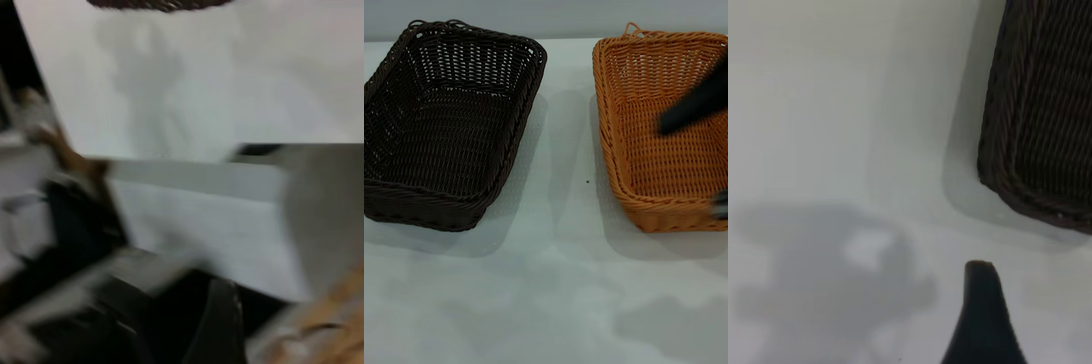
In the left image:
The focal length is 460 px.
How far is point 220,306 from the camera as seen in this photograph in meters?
0.106

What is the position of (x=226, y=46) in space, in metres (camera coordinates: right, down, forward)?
(0.045, -0.134, 0.459)

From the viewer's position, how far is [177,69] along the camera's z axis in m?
0.534

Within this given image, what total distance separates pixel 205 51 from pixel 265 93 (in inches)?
3.40

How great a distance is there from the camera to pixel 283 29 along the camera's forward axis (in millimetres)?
400

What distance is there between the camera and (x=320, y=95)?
0.397m

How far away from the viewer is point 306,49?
39.1 centimetres

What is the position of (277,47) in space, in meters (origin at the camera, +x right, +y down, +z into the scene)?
(0.085, -0.118, 0.412)

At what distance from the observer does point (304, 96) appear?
1.345 feet

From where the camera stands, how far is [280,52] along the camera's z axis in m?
0.412

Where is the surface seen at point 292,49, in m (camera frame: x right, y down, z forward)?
(0.095, -0.114, 0.402)

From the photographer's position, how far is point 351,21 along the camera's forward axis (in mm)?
352

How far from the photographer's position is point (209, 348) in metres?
0.091
